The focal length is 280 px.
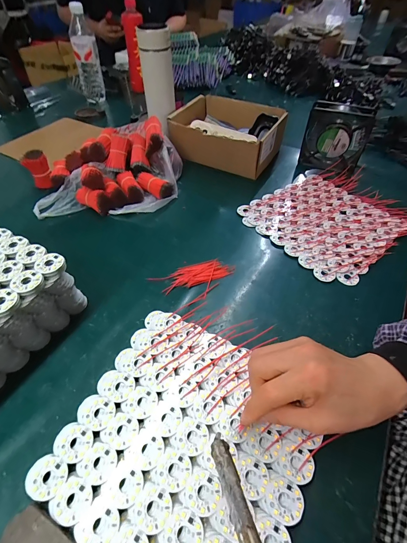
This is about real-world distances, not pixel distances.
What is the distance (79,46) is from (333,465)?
1.02m

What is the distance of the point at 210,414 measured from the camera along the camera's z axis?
283 millimetres

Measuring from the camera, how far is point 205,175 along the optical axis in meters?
0.61

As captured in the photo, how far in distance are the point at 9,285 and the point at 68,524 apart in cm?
22.6

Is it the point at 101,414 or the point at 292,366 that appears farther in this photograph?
the point at 101,414

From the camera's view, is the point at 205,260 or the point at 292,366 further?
the point at 205,260

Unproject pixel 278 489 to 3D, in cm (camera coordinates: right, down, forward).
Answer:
(6.5, 18.9, 24.2)

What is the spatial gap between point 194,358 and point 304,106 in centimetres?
87.1

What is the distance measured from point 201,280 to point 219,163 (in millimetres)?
314

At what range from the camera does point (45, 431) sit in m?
0.28

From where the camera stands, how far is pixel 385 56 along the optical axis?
1.06m

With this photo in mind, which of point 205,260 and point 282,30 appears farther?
point 282,30

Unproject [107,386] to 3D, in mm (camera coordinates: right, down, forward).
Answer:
(-104, 125, 304)

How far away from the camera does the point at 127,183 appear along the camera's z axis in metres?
0.52

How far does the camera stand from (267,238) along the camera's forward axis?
47.1 cm

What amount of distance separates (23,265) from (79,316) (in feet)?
0.32

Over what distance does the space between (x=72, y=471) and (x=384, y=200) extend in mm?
614

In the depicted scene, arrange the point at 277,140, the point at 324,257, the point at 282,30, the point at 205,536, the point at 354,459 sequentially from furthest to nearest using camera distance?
the point at 282,30 > the point at 277,140 > the point at 324,257 > the point at 354,459 > the point at 205,536

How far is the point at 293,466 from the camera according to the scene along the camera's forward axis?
9.97 inches

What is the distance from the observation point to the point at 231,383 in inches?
11.90

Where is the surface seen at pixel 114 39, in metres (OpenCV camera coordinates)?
(-0.370, -0.964, 1.160)

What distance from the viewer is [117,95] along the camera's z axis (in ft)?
2.87

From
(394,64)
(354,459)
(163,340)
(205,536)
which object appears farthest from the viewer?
(394,64)
